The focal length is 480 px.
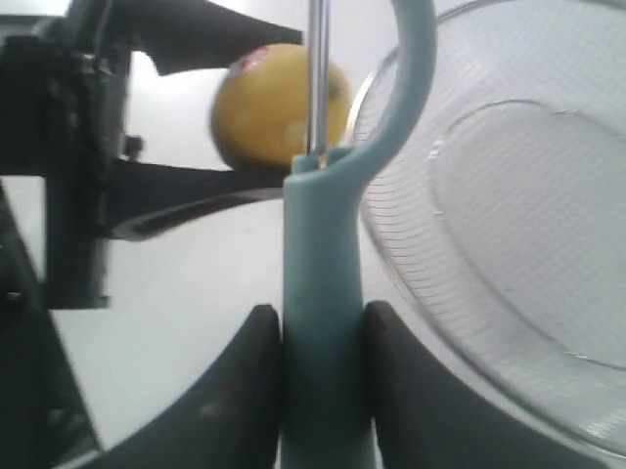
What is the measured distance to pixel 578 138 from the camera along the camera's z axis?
337 millimetres

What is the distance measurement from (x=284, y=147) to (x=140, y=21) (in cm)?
9.0

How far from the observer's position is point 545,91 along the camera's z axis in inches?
14.00

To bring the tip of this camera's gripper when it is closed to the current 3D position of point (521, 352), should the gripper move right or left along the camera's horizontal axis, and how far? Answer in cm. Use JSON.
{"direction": "right", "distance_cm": 13.3}

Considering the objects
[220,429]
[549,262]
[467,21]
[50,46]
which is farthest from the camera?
[467,21]

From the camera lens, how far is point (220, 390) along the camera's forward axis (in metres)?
0.078

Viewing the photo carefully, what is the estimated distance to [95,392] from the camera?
41.7 cm

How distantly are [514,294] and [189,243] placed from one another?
0.273 metres

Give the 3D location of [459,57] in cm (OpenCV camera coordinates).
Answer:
(11.3, -12.1, 37.1)

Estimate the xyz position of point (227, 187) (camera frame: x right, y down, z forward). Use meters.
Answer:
(-0.033, -0.011, 0.187)

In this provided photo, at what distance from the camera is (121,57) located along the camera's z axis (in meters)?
0.204

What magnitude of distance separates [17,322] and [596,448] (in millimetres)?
474

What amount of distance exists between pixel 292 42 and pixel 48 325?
0.387m

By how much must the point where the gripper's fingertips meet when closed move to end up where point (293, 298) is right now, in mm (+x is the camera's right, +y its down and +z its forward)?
(-3, -14, -15)

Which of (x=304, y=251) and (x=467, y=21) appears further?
(x=467, y=21)

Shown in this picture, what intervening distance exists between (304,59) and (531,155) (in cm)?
22.9

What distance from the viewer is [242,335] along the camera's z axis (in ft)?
0.318

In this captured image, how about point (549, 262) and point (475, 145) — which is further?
point (475, 145)

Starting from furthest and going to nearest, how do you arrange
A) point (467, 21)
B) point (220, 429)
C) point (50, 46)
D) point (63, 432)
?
point (63, 432)
point (467, 21)
point (50, 46)
point (220, 429)

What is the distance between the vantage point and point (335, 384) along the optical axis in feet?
0.332

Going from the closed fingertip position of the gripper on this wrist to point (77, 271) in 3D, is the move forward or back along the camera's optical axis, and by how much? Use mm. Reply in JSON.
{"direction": "forward", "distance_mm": 59}

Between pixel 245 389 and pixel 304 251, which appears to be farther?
pixel 304 251

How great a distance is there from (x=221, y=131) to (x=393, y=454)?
0.144 metres

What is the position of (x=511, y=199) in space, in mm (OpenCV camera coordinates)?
(140, -11, 341)

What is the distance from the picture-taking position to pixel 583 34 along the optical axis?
13.28 inches

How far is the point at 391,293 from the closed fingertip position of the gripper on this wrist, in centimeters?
23.7

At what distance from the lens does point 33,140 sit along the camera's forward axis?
0.175 meters
